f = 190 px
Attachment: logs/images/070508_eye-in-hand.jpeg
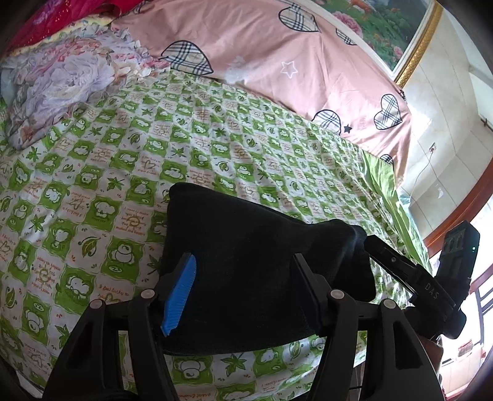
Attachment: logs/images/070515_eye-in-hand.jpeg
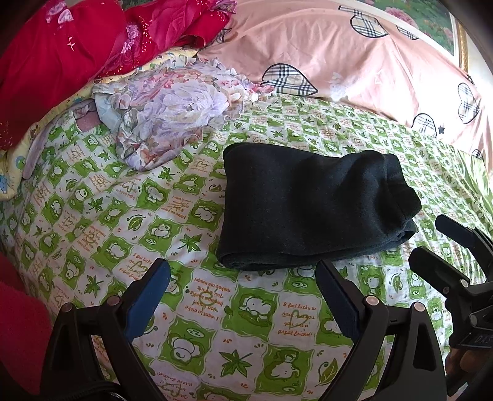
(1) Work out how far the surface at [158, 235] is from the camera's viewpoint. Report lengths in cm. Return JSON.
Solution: {"result_cm": 19.5}
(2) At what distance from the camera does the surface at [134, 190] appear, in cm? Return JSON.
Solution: {"result_cm": 22.6}
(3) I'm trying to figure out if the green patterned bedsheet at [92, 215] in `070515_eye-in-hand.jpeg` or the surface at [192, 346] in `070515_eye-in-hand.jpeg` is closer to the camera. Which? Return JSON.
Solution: {"result": "surface at [192, 346] in `070515_eye-in-hand.jpeg`"}
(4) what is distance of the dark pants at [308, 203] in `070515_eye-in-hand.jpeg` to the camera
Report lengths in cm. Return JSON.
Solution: {"result_cm": 17.3}
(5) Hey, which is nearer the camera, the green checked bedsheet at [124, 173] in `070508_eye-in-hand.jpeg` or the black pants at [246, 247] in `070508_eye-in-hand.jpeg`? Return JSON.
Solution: {"result": "black pants"}
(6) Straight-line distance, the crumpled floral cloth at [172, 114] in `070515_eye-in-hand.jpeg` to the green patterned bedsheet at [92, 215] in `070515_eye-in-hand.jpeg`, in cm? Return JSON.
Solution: {"result_cm": 22.3}
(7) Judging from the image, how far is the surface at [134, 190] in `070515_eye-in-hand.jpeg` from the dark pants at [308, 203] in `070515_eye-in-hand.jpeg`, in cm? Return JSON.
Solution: {"result_cm": 21.6}
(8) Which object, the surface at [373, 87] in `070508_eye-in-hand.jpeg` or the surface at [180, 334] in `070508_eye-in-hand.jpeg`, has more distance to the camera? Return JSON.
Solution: {"result": "surface at [373, 87] in `070508_eye-in-hand.jpeg`"}
